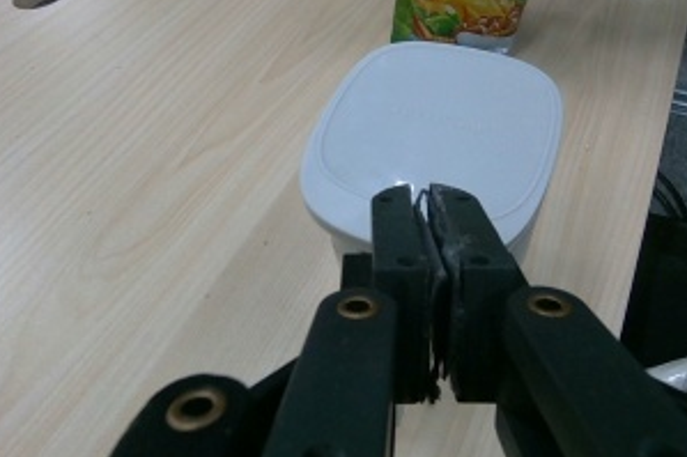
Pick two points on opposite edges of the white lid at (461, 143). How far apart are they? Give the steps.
Real size ~ 7.8 cm
Edge pixels: (306, 143), (559, 143)
Size in pixels = 559 - 306 = 253 px
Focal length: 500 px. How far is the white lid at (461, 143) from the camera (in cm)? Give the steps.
Depth = focal length * real size / size in pixels = 500 * 7.8 / 253 = 15.4 cm
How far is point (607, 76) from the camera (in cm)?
33.5
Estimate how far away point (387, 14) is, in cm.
39.3
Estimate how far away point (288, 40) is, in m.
0.380
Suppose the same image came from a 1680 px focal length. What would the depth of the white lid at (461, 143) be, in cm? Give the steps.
Depth = focal length * real size / size in pixels = 1680 * 7.8 / 253 = 51.8 cm
